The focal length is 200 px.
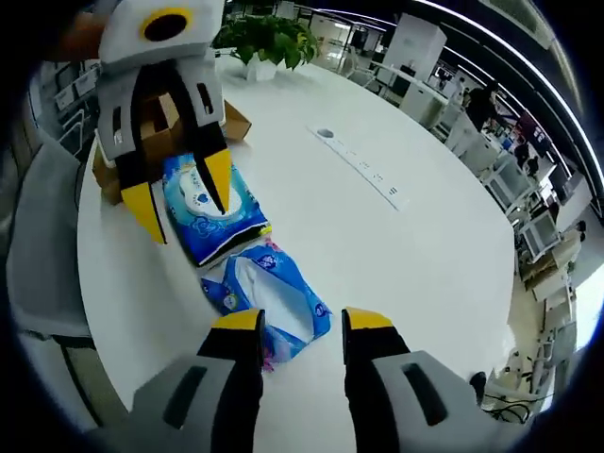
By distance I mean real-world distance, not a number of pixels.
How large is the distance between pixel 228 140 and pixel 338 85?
662 mm

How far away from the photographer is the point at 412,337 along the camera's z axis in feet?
0.74

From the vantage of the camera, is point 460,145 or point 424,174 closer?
point 424,174

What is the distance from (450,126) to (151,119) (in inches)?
119.48

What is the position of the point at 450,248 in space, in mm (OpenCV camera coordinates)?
(310, 54, 333)

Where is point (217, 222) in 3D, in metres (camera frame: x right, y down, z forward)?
(-0.102, -0.001, 0.222)

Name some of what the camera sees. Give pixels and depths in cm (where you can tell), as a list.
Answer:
- shoe box (160, 127)
- table (415, 255): 30.5 cm

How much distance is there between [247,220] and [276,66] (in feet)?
2.32

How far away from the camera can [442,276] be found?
0.29 metres

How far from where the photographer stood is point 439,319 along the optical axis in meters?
0.24

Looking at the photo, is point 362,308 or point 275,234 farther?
point 275,234

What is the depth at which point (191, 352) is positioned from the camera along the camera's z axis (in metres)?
0.17

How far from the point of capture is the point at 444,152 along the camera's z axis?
1.994 ft

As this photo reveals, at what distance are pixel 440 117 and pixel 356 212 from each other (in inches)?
114.26

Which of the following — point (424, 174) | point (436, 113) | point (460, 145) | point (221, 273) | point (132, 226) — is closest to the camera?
point (221, 273)

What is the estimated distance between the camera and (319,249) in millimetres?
277

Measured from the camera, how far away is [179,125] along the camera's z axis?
0.24 metres

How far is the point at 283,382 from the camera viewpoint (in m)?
0.17
